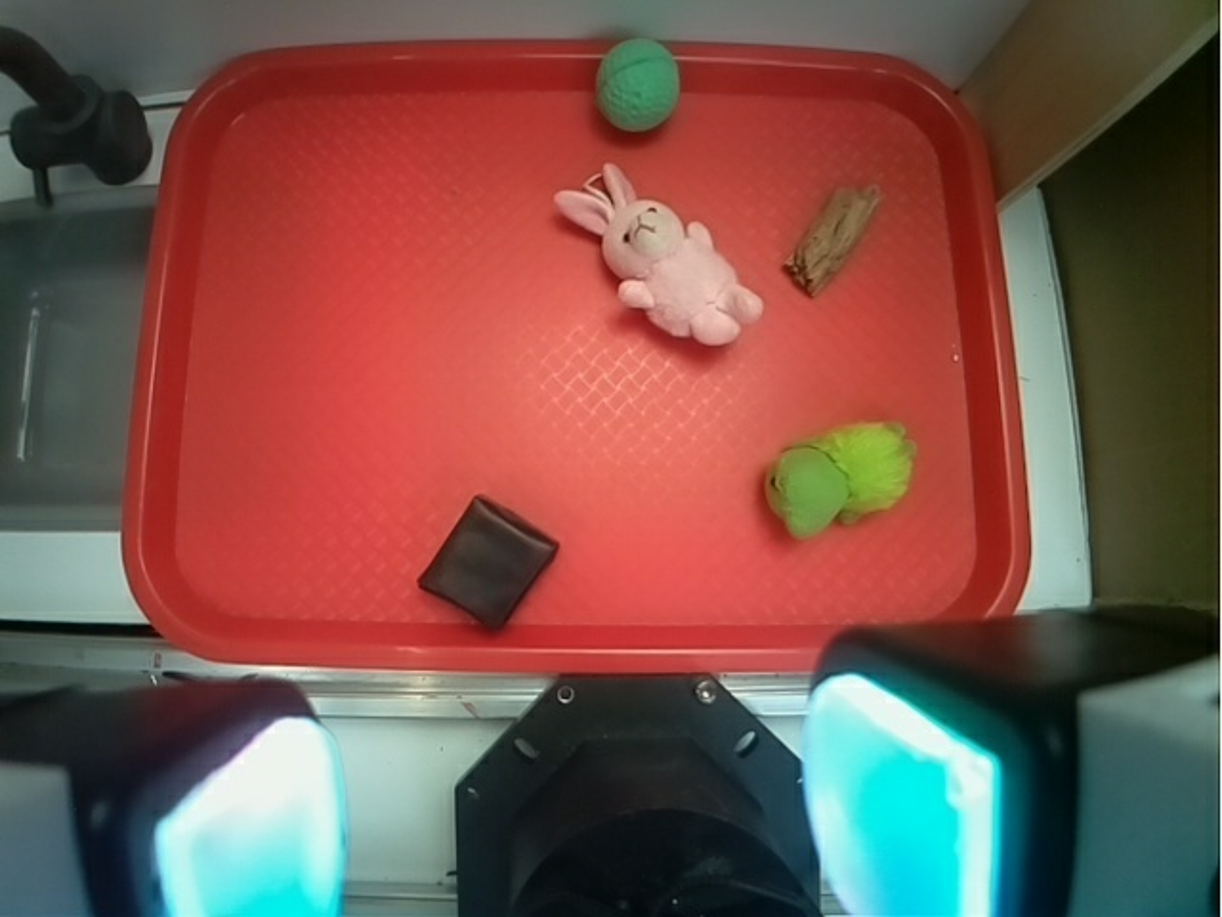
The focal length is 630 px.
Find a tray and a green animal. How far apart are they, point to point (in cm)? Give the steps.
Tray: at (380, 381), depth ≈ 29.8 cm
Green animal: at (837, 478), depth ≈ 26.9 cm
Difference in the image plane ≈ 21.0 cm
Depth difference = 29.8 - 26.9 = 2.9 cm
Straight-line distance = √(difference in the image plane² + depth difference²) = √(21.0² + 2.9²) = 21.2 cm
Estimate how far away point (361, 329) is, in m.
0.301
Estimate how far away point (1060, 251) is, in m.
0.322
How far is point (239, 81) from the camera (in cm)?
30.3
